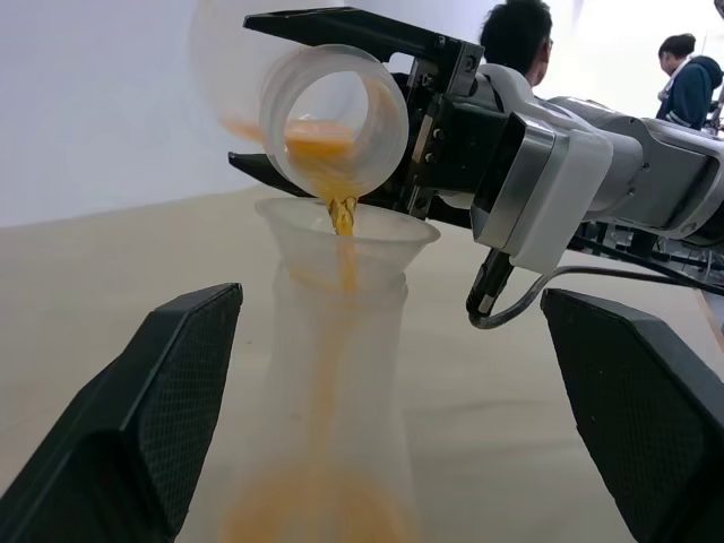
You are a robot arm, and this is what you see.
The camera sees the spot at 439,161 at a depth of 6 inches.
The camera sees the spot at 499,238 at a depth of 6 inches.
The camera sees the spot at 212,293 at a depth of 3 inches.
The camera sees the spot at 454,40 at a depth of 6 inches.
